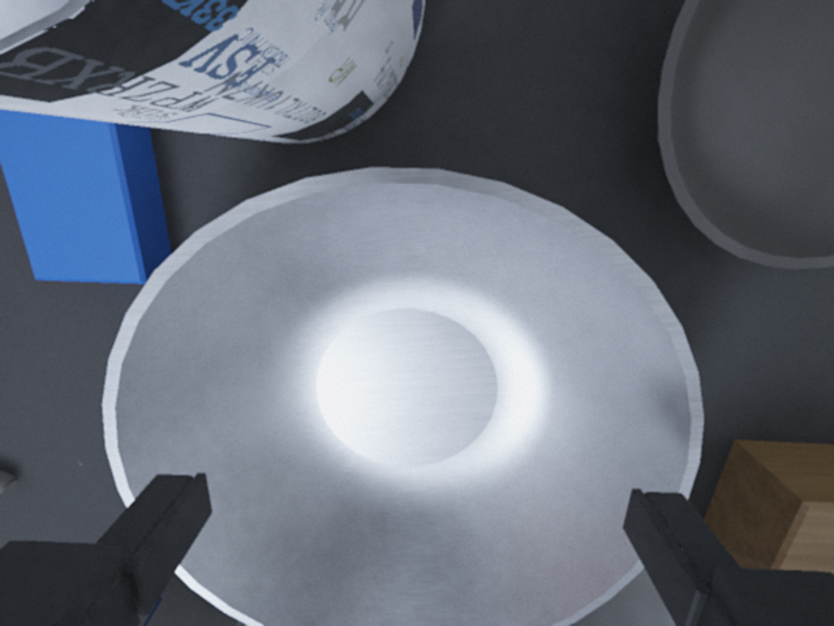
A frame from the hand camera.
required lateral move for the bowl near 753,127:
right
TCP approach offset of the bowl near 404,403 (mm):
54
TCP centering move for the block near 85,197 (mm; positive means right and down):
(-92, -66)
TCP correction for the block near 777,505 (mm; use signs: + is right and down):
(+120, +33)
side offset from the gripper to the bowl near 404,403 (mm; positive means right):
-6
point 373,277 left-right relation to gripper:
left
